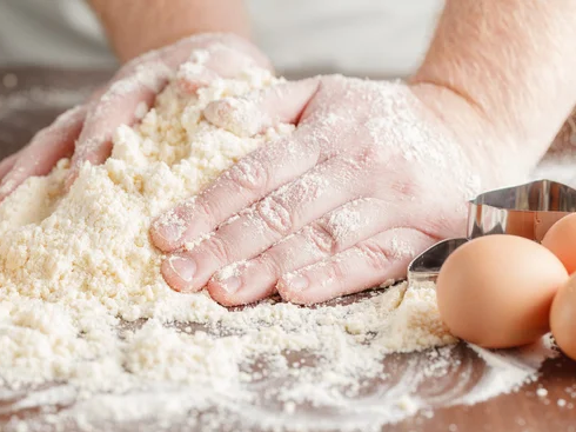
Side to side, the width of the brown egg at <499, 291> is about 4.7 centimetres.
